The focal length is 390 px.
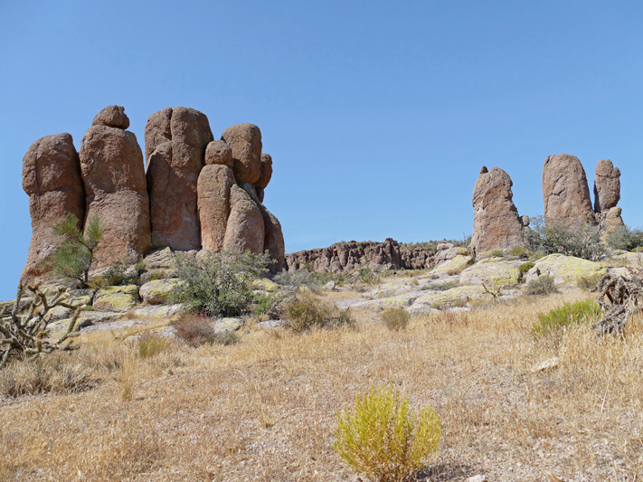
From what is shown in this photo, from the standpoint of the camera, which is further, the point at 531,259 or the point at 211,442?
the point at 531,259

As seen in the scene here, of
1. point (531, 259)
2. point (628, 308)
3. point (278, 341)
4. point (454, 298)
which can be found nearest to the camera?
point (628, 308)

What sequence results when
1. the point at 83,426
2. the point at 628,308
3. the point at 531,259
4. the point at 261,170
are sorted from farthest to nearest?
the point at 261,170 > the point at 531,259 > the point at 628,308 > the point at 83,426

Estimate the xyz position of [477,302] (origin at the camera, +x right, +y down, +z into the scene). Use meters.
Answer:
(5.02, 1.98, 12.34)

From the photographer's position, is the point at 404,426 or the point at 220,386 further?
the point at 220,386

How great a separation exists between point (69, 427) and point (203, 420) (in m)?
1.36

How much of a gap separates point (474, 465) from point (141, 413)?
3485 mm

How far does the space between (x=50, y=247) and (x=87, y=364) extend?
63.6 ft

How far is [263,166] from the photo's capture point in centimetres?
2905

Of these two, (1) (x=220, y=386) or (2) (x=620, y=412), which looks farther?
(1) (x=220, y=386)

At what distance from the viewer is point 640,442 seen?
102 inches

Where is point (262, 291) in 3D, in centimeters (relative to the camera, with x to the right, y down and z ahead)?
(-255, 221, 1681)

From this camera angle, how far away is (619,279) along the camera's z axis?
18.3 ft

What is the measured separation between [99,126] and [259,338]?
2074 cm

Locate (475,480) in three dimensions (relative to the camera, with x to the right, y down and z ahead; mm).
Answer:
(956, 1490, 2379)

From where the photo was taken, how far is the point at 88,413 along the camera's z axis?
4.46 metres

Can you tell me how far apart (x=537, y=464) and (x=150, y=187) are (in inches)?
1031

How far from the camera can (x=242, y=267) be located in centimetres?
1507

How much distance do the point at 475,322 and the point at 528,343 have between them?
8.98 feet

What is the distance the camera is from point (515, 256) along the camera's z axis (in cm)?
2221

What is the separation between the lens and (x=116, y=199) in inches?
922

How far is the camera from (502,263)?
18.0 metres

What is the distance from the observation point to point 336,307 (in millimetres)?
11368
